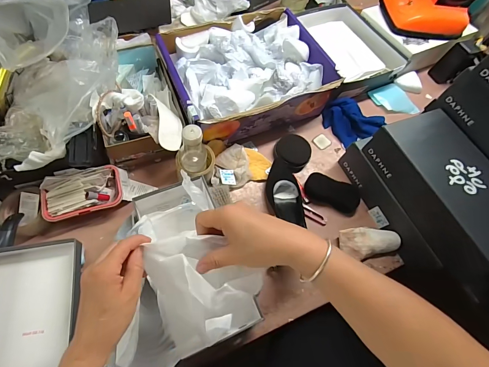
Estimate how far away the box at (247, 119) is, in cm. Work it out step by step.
Edges: (176, 94), (322, 48)
True size ~ 41.8 cm
Apparent size = sqrt((322 - 176)**2 + (94 - 48)**2) = 153 px
Focal length ~ 290 px
Distance from the camera = focal length * true size / apparent size = 290 * 41.8 / 153 = 79.2 cm
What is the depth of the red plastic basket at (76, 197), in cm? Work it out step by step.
Edges: (41, 203), (121, 182)
True size ~ 18.3 cm
Apparent size = sqrt((121 - 41)**2 + (203 - 182)**2) = 83 px
Distance from the camera = focal length * true size / apparent size = 290 * 18.3 / 83 = 63.9 cm
